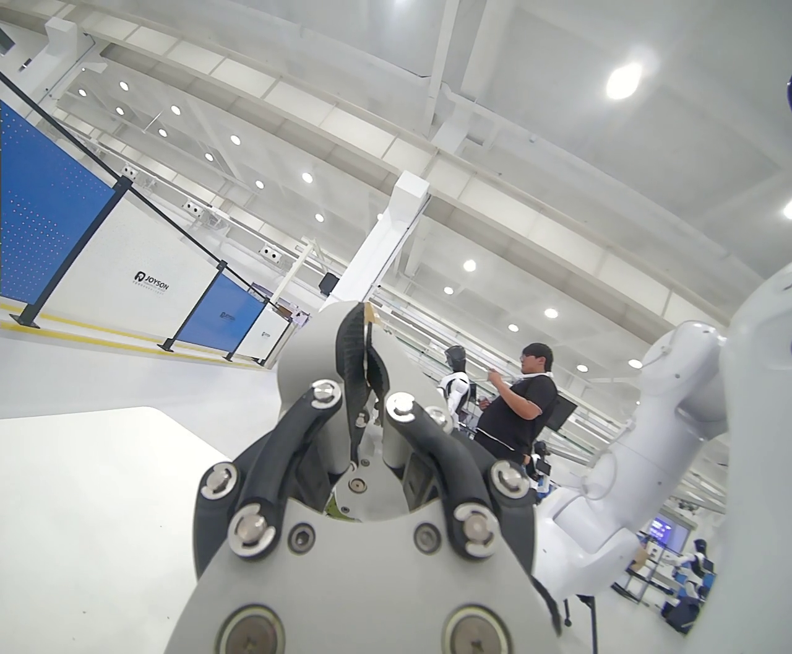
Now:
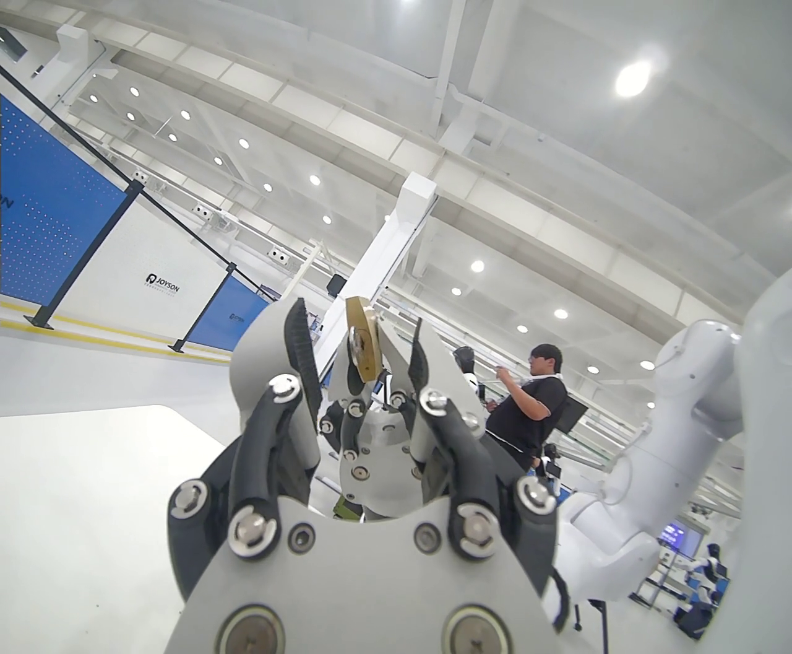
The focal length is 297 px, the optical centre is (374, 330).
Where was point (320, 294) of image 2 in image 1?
[312, 292]
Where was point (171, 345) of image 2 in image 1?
[160, 344]
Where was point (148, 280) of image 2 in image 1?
[137, 278]
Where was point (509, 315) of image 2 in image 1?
[500, 314]
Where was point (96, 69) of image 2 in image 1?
[85, 63]
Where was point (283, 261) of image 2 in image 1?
[275, 259]
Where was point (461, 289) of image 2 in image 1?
[453, 288]
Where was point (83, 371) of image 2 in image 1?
[70, 370]
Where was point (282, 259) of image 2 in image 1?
[274, 257]
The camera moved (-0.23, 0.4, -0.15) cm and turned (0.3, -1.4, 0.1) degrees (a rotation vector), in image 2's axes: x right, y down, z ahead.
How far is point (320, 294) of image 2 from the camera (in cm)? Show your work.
In image 1: (312, 292)
Lens distortion: small
Corrected for the turn = (312, 292) rotated by (-0.3, 1.4, -0.1) degrees = (320, 294)
Shift in x = 320 - 320 = 0 px, too small to triangulate
Estimated depth ≈ 665.8 cm
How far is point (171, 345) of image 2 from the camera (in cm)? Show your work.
In image 1: (160, 344)
Lens distortion: small
Corrected for the turn = (160, 344) rotated by (-0.3, 1.4, -0.1) degrees = (171, 346)
Shift in y = 346 - 345 = 1 px, too small to triangulate
Estimated depth ≈ 305.1 cm
